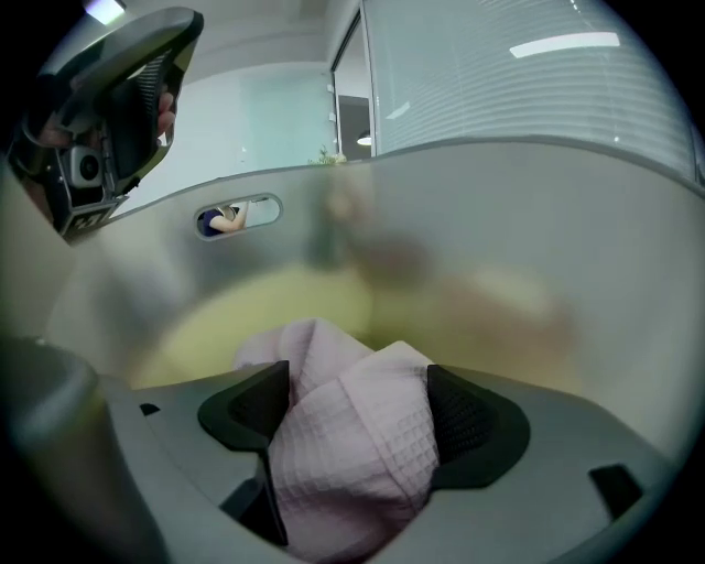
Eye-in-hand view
Can you tell how far the spot at <302, 148> is from the camera? (in m)
=> 1.38 meters.
Can you tell how far the spot at <404, 130> is from the camera? (in m)
=> 0.53 meters.
Can you tell how far the spot at <262, 217> is from the camera? (in m)
=> 1.60 meters.
Can you tell how far the spot at <403, 136> is from the camera? (in m)
=> 0.55 meters.
Can you tell how far the spot at <349, 128> is from the camera? (in m)
=> 1.70 meters.
Can you tell how far the spot at <278, 160> is from the camera? (in m)
=> 1.38 meters.
